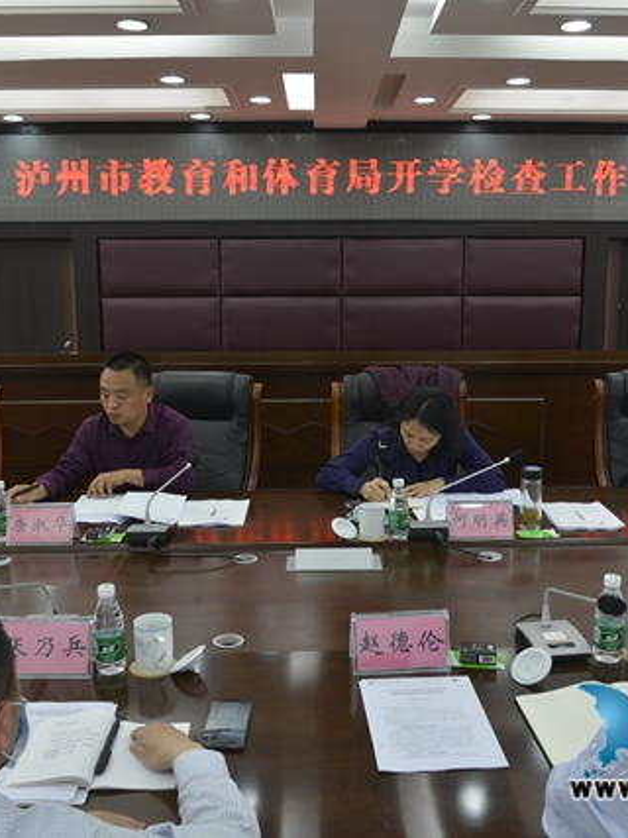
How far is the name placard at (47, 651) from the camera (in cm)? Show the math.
Edges: (0, 620), (92, 620)
True size ≈ 18.2 cm
Apparent size = 92 - 0 = 92 px
Focal length ≈ 840 px
Distance = focal length · true size / apparent size = 840 · 18.2 / 92 = 166.2 cm
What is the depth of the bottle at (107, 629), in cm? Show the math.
Edges: (106, 582), (111, 676)
True size ≈ 18.6 cm
Apparent size = √((111 - 106)² + (676 - 582)²) = 94 px
Distance = focal length · true size / apparent size = 840 · 18.6 / 94 = 166.2 cm
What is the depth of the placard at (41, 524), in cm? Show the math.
Edges: (6, 524), (75, 524)
True size ≈ 20.5 cm
Apparent size = 75 - 6 = 69 px
Distance = focal length · true size / apparent size = 840 · 20.5 / 69 = 249.6 cm
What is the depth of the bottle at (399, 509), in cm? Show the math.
Edges: (400, 478), (397, 540)
True size ≈ 18.6 cm
Apparent size = √((400 - 397)² + (540 - 478)²) = 62 px
Distance = focal length · true size / apparent size = 840 · 18.6 / 62 = 252.0 cm
